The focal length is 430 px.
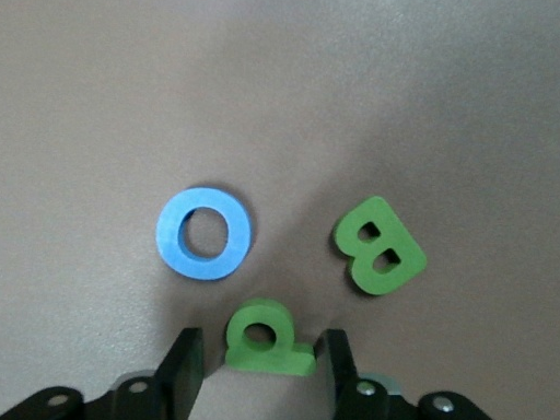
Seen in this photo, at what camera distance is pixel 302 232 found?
0.153 metres

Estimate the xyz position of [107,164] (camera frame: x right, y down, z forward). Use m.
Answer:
(-0.062, -0.016, 0.153)

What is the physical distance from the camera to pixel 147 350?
158 millimetres

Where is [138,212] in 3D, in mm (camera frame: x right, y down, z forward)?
(-51, 1, 154)

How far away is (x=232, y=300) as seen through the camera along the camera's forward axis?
15.6 centimetres

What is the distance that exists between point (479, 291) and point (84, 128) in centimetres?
15.4

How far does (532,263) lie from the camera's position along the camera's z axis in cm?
15.1

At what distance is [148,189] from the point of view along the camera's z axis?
153 mm

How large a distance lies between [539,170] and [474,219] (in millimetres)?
29

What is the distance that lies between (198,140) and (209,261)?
43mm

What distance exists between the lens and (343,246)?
0.477 feet

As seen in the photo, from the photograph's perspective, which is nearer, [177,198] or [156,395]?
[156,395]

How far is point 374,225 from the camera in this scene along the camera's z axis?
0.487 ft

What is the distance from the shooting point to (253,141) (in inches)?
5.93

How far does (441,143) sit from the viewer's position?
0.149m

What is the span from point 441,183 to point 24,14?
0.159 metres

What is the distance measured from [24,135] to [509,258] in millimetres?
181

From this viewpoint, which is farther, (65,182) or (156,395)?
(65,182)

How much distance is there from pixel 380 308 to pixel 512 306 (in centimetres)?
4.9

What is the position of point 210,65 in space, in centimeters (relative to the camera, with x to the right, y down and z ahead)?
(-2.4, -5.1, 14.9)
